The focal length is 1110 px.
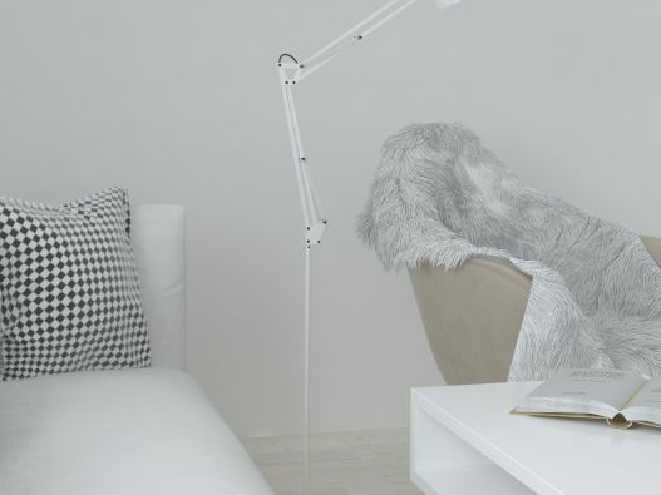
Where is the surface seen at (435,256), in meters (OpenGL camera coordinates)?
(0.23, -0.02, -2.45)

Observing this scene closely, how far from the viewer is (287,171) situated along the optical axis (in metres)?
3.36

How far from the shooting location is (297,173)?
2.52 m

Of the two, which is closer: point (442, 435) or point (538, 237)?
point (442, 435)

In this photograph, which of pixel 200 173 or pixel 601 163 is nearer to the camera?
pixel 200 173

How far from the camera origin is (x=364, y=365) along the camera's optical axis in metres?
3.50

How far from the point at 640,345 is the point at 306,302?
74cm

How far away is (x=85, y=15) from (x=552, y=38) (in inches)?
58.0

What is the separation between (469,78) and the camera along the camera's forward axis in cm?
349

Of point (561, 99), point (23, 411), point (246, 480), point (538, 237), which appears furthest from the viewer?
point (561, 99)

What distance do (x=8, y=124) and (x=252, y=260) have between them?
0.82m

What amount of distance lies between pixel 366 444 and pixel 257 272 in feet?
1.99

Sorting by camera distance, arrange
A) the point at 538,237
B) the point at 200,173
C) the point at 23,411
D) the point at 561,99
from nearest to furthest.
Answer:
the point at 23,411 → the point at 538,237 → the point at 200,173 → the point at 561,99

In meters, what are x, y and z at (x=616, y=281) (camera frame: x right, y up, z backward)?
(0.71, -0.08, -2.81)

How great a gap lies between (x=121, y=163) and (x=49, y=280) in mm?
1043

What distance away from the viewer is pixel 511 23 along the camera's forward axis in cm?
351

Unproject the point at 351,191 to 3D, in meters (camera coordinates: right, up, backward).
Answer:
(0.07, 0.17, -3.43)

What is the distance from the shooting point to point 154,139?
3243 millimetres

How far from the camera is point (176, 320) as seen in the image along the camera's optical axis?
2603mm

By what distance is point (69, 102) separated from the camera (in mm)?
3162

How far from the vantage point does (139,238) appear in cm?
255

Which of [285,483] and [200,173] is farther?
[200,173]
